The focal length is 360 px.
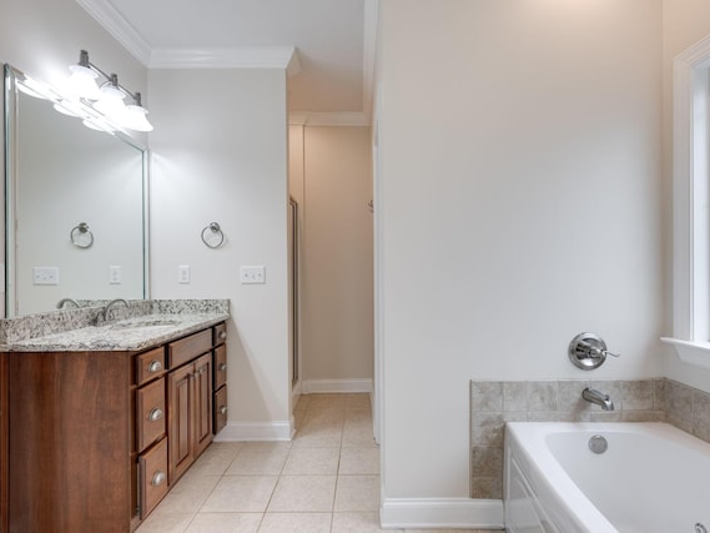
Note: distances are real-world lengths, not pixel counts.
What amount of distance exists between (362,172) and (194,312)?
1.87 meters

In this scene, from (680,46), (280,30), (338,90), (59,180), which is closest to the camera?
(680,46)

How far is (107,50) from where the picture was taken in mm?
2174

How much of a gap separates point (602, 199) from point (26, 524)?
9.13ft

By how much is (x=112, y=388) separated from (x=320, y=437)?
1.41 m

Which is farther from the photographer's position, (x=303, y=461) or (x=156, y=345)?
(x=303, y=461)

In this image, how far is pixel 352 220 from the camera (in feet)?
11.0

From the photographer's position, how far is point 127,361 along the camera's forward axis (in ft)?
4.99

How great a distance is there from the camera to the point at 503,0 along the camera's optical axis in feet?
5.09

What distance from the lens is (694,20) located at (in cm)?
136

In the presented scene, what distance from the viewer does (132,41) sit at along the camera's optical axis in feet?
7.59

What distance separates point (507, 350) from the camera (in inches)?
61.6

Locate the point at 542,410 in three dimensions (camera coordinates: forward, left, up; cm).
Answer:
(154, -83, -63)

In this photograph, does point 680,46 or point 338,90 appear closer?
point 680,46

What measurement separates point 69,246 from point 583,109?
2.59 metres

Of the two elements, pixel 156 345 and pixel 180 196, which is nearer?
pixel 156 345

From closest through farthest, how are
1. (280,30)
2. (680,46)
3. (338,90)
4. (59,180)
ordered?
1. (680,46)
2. (59,180)
3. (280,30)
4. (338,90)

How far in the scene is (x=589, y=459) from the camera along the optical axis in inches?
57.1

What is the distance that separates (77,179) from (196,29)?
3.77 ft

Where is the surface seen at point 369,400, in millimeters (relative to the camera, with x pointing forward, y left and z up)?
(3157, -140, -1181)

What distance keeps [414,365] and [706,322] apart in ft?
3.91

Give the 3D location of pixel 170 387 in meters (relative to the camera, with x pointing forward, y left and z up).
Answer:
(1.80, 0.90, -0.59)

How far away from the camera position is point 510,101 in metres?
1.56
